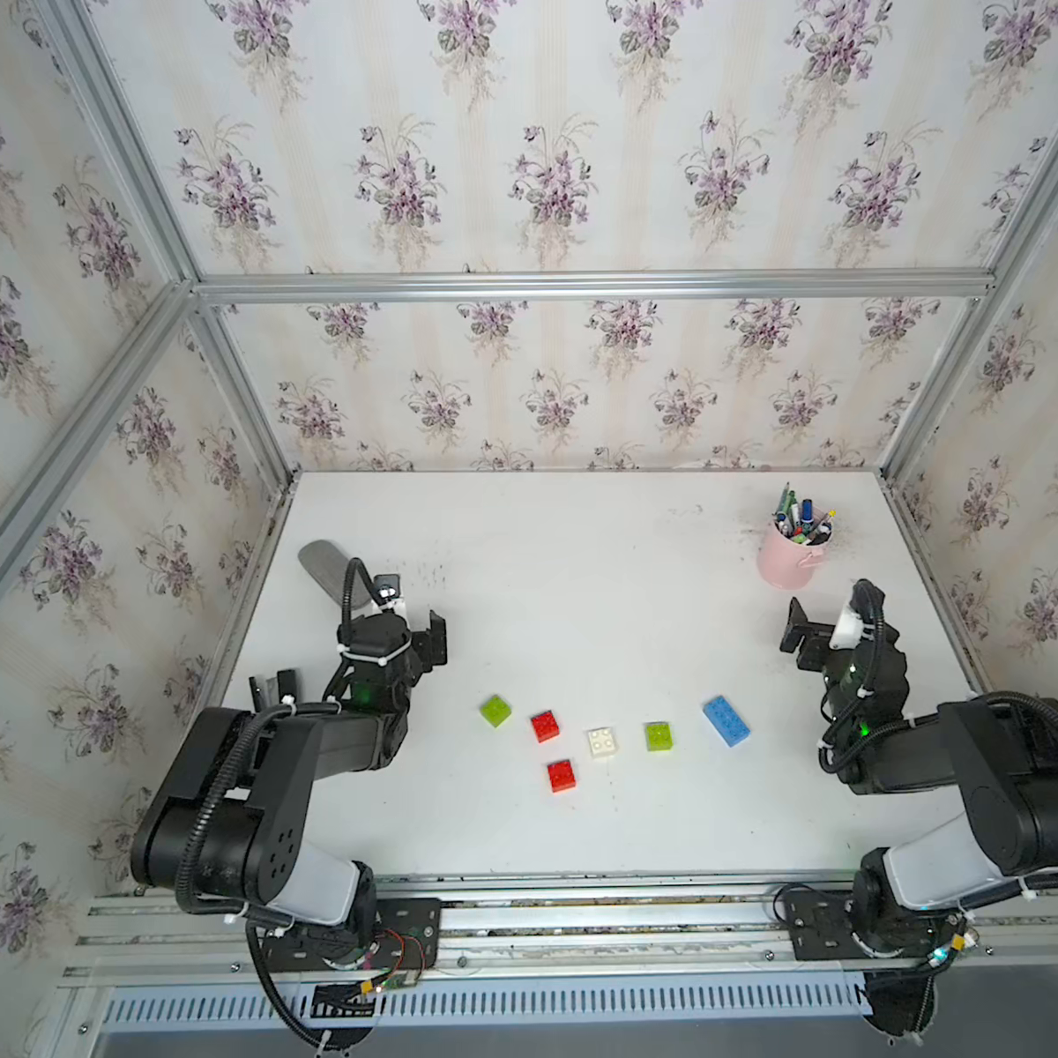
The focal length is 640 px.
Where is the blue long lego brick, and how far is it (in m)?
(732, 727), 0.895 m
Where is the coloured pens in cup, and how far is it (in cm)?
(795, 518), 102.7 cm
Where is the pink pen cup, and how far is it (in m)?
(784, 562), 0.991 m
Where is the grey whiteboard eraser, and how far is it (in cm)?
(322, 558), 104.7 cm
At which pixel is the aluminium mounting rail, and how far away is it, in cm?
(130, 932), 75.1 cm
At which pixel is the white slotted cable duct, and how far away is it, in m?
(114, 1014), 0.693 m
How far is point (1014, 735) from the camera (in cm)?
52.8
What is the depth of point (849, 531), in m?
1.140
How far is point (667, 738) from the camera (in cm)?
87.9
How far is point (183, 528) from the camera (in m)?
0.960
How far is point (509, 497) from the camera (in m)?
1.216
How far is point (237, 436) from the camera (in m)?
1.108
